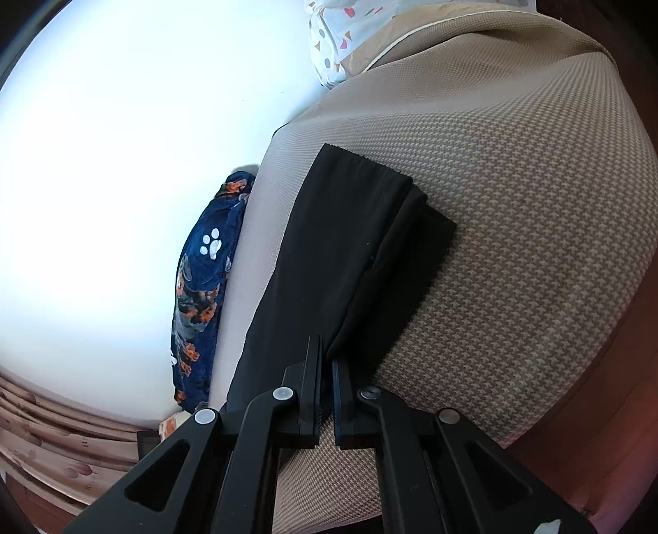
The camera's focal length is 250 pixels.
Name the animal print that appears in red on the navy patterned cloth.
The paw print is white, not red.
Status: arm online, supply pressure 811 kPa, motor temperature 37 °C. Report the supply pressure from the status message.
811 kPa
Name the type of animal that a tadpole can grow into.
A frog or toad.
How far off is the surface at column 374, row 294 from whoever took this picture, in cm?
11.0 cm
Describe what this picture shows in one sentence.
A gripper reaches toward folded black fabric on a tan textured cushioned surface, with a patterned navy cloth beside a white surface and other fabrics around the edges.
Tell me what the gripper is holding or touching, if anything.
The gripper's jaws are at a folded piece of black fabric.
